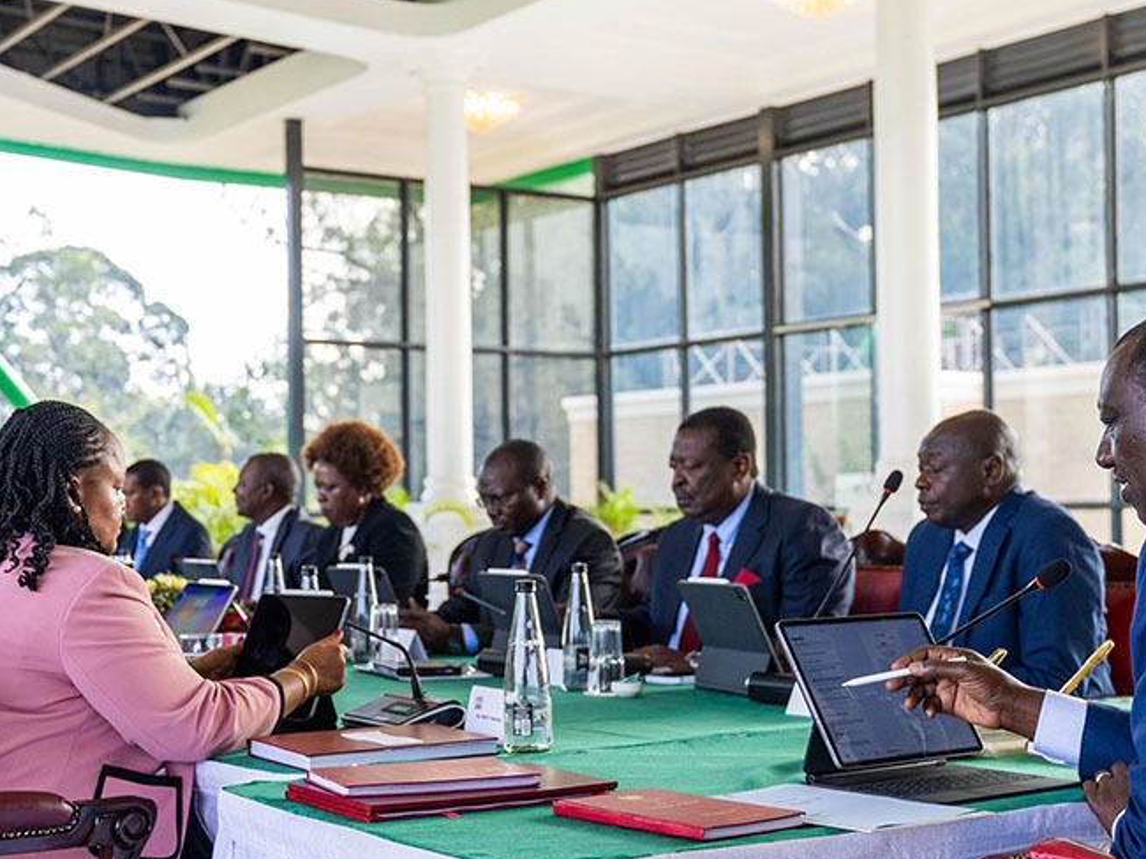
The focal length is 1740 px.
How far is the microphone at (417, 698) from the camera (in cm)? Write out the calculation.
Opposite edges: (343, 715), (463, 715)
Physical size across the line of sight ≈ 21.6 cm
Apparent size = 463 − 343 = 120 px
Distance from the camera = focal length × physical size ÷ apparent size = 1740 × 21.6 ÷ 120 = 313.2 cm
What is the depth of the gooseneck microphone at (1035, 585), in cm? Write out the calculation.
Opposite edges: (944, 643), (1068, 560)
Physical size across the line of sight ≈ 21.5 cm
Apparent size = √((1068 − 944)² + (643 − 560)²) = 149 px
Distance from the camera = focal length × physical size ÷ apparent size = 1740 × 21.5 ÷ 149 = 251.1 cm
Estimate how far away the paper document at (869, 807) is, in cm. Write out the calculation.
Opposite edges: (723, 798), (983, 814)
Physical size across the line of sight ≈ 33.8 cm
Apparent size = √((983 − 723)² + (814 − 798)²) = 260 px
Distance from the camera = focal length × physical size ÷ apparent size = 1740 × 33.8 ÷ 260 = 226.2 cm
